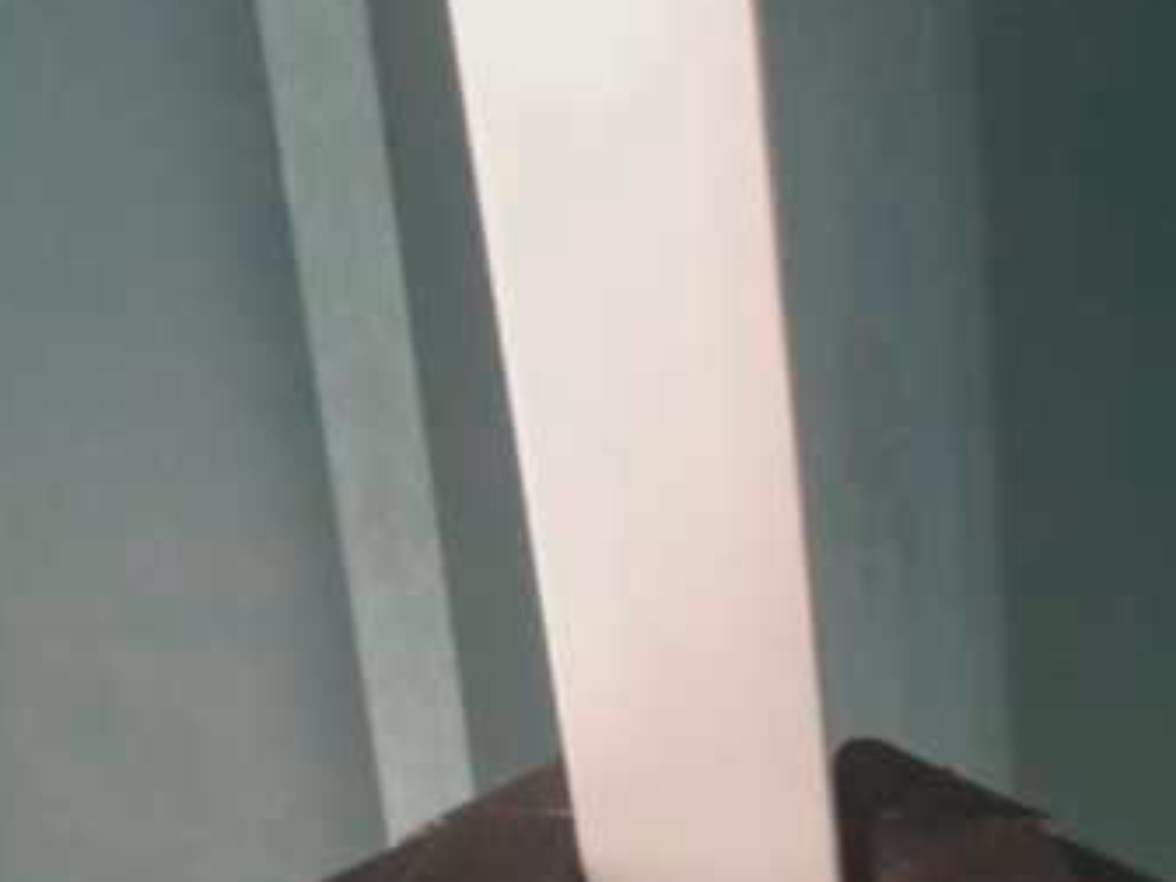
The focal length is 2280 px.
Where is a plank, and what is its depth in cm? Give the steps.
Position in the image: (617, 271)
Opposite edges: (546, 641), (815, 615)
Apparent size = √((815 - 546)² + (641 - 615)²) = 270 px
True size ≈ 1.5 cm
Distance from the camera = focal length × true size / apparent size = 2280 × 1.5 / 270 = 12.7 cm
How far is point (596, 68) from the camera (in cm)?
11.2
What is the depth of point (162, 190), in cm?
26.0
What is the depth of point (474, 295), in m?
0.264
